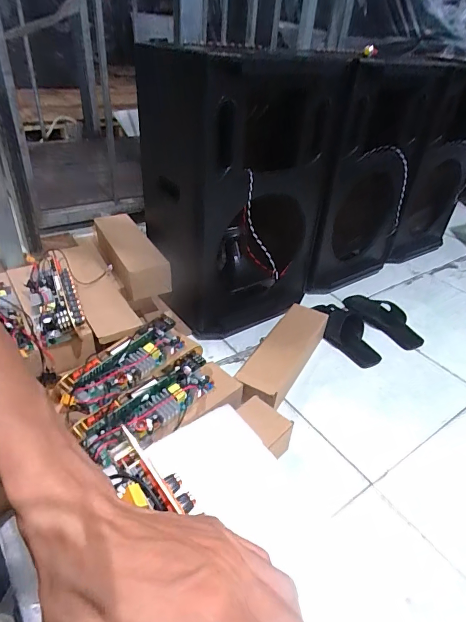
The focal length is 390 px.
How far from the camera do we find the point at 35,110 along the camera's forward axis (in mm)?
1881

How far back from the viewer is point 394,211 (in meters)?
1.173

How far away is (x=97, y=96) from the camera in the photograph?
2218 mm

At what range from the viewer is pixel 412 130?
3.555 ft

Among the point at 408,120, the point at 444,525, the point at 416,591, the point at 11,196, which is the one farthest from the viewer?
the point at 11,196

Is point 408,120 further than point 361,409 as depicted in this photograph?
Yes

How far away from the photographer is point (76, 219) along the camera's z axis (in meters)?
1.256

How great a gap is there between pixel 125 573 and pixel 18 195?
1.269 metres

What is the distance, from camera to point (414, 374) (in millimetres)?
913

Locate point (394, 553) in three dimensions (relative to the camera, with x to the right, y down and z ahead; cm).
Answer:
(24.3, 36.6, 59.1)

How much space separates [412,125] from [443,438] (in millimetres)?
821

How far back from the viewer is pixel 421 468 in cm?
71.5

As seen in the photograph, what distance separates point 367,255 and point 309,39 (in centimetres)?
101.7

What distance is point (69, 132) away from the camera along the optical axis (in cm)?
181.0

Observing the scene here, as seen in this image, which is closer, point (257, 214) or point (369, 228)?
point (257, 214)

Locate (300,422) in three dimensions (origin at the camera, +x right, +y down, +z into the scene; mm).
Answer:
(128, 213, 745)

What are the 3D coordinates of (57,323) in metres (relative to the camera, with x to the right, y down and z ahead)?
(-0.306, 0.021, 0.682)

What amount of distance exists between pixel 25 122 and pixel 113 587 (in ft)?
7.394

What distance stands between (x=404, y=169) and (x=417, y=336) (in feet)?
1.489

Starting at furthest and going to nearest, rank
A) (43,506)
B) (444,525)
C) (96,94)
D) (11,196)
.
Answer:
(96,94) > (11,196) > (444,525) > (43,506)

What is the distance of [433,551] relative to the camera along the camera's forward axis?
60.3 centimetres

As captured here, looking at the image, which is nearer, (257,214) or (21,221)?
(257,214)

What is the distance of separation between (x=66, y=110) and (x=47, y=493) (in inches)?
105.51
